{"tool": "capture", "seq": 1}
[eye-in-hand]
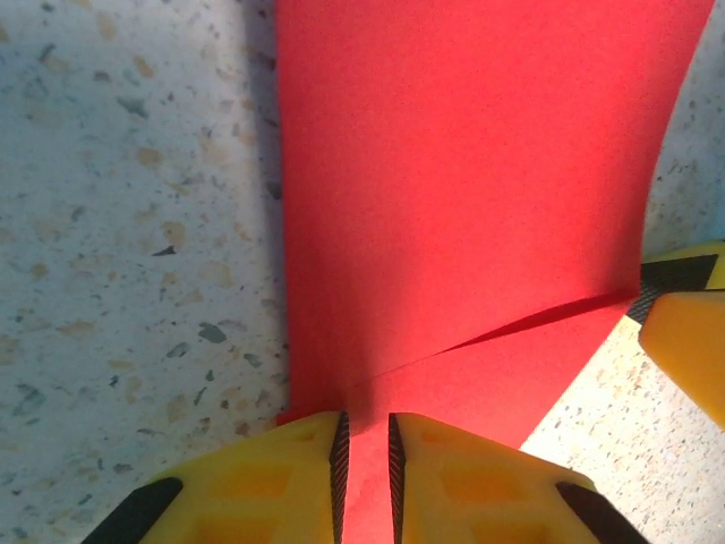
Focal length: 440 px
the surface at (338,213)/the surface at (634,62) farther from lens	the surface at (634,62)
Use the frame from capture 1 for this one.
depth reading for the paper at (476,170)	0.086 m
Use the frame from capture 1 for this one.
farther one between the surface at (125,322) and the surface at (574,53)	the surface at (574,53)
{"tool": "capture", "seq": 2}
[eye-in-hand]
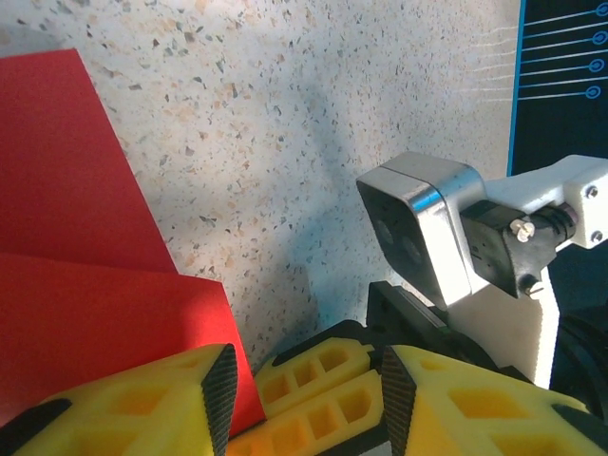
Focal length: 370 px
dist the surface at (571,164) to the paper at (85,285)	0.137 m
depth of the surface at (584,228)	0.107 m
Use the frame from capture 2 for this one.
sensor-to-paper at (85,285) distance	0.075 m
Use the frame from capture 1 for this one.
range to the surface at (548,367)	0.123 m
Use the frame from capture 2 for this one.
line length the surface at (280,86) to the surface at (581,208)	0.107 m
